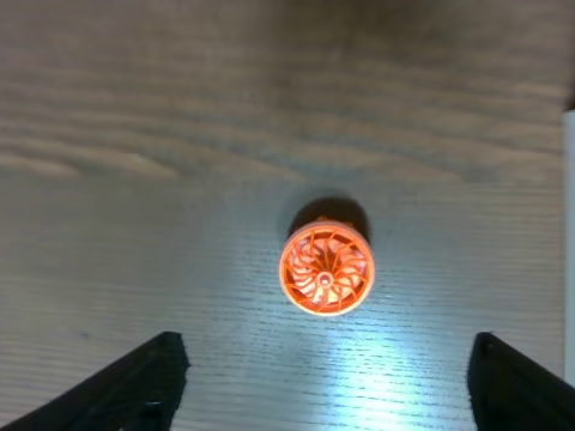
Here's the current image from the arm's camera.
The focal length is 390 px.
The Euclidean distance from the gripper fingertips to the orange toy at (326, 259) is 0.11m.
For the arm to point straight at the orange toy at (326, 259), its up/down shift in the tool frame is 0.04m down.
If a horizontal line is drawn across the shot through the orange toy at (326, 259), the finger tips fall below it.
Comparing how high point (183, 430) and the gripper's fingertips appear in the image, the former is lower.
